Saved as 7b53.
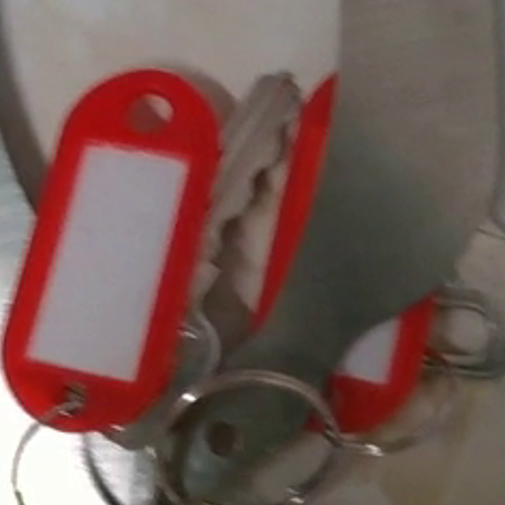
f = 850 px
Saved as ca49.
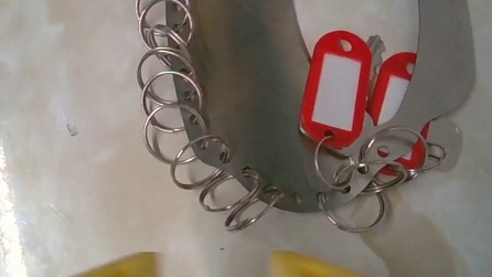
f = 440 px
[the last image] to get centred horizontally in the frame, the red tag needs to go left.
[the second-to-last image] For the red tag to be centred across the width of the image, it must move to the right.
